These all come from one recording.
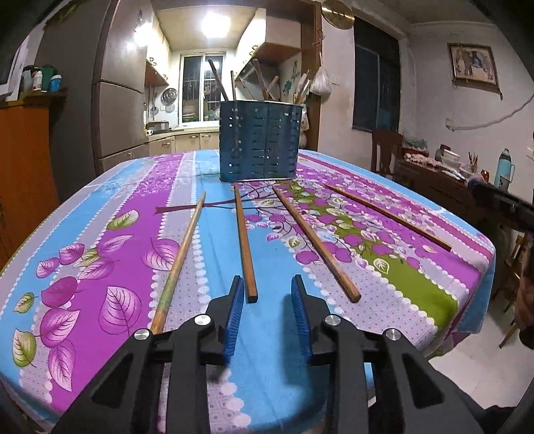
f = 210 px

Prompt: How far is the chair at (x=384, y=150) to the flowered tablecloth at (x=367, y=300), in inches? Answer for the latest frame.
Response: approximately 83.4 inches

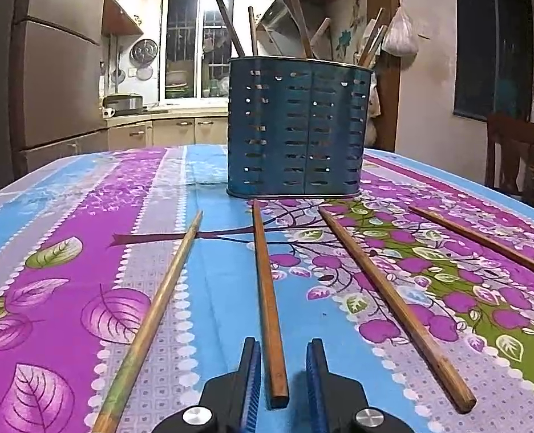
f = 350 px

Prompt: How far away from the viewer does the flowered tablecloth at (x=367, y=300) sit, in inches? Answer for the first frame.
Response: approximately 4.9 inches

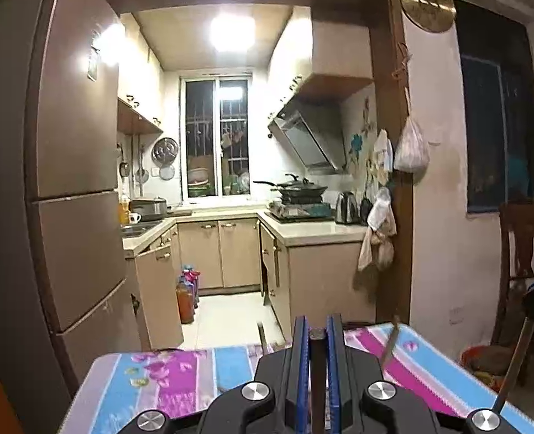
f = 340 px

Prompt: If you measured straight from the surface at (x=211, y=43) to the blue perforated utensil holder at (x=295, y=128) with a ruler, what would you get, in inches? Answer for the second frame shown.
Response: approximately 140.9 inches

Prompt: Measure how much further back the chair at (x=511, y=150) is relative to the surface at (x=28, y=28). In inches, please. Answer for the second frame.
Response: approximately 41.0 inches

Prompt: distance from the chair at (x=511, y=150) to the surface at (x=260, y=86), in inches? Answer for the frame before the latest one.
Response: approximately 78.5 inches

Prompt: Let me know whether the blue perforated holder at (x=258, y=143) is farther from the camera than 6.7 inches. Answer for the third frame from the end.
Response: yes

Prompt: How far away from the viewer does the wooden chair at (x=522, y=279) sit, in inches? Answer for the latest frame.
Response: approximately 62.4 inches

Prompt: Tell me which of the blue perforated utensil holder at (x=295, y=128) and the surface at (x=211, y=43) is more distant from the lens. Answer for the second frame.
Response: the surface at (x=211, y=43)

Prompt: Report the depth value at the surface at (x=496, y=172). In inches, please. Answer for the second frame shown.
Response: approximately 67.7 inches

